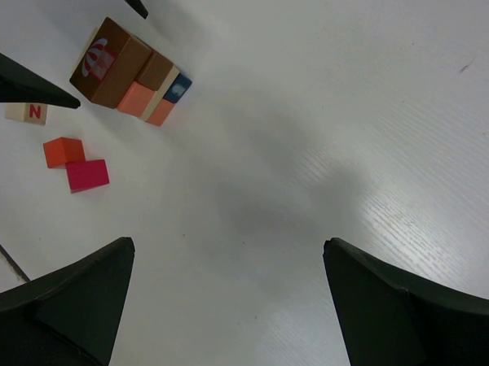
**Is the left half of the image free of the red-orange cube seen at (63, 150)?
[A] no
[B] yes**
[A]

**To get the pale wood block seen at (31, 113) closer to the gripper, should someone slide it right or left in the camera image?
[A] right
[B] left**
[A]

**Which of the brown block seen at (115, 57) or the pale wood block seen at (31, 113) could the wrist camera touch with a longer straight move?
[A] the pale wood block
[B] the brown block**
[A]

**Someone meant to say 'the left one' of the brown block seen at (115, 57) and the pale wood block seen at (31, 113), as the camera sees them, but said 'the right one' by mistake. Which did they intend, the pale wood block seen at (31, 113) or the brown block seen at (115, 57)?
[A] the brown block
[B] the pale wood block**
[B]

